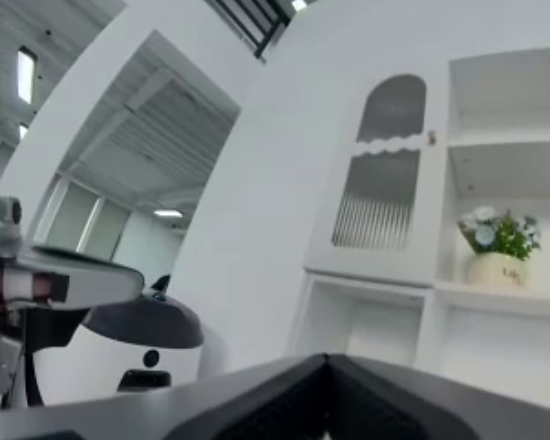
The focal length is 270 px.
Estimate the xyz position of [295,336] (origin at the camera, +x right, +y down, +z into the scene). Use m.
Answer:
(0.038, 0.255, 0.573)

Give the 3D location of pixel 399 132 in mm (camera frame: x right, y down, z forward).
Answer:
(294, -216, 599)

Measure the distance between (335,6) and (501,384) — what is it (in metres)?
2.565

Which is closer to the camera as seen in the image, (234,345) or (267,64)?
(234,345)

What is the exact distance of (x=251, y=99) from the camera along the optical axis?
73.85 inches

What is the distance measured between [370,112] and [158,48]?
1.553 meters

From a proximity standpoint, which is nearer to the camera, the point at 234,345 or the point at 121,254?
the point at 234,345

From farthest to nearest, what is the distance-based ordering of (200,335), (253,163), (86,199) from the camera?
(86,199) > (253,163) > (200,335)

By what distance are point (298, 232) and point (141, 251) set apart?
6108 millimetres

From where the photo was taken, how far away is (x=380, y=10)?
1397 mm

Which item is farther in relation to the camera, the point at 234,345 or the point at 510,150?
the point at 234,345

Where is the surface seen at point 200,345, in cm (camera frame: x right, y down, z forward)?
(-26.3, 42.1, 89.2)

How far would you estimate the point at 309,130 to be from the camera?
125.6 centimetres

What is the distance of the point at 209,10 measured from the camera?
1.667 metres

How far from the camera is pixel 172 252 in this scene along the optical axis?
6139 mm

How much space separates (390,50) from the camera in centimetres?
114.9

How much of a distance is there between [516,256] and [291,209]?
0.817m

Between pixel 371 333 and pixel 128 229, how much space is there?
687.2 cm

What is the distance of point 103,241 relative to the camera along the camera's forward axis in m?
6.220

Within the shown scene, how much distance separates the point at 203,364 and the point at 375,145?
3.518 ft

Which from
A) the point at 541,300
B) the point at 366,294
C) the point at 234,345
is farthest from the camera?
the point at 234,345

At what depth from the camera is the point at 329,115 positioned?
3.962 ft

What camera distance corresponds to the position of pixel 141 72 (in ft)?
6.913
